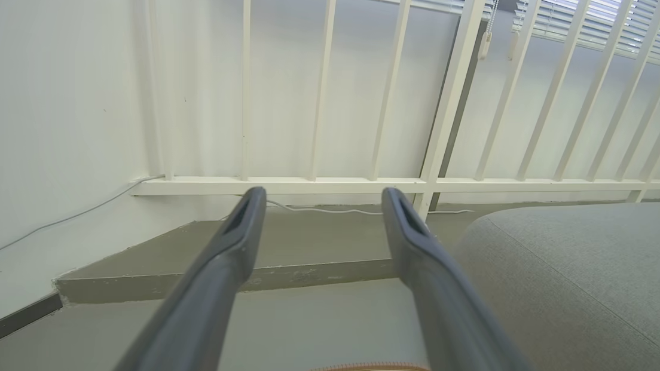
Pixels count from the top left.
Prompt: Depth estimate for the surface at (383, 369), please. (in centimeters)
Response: I'd say 46.4cm.

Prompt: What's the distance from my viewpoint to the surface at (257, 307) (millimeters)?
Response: Around 701mm.

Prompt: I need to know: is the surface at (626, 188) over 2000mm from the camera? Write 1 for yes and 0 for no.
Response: 0

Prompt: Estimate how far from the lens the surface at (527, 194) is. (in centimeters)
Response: 122.9cm from the camera.

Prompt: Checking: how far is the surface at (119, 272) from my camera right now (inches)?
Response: The depth is 25.3in.

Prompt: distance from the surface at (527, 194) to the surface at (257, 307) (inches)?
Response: About 45.1in.

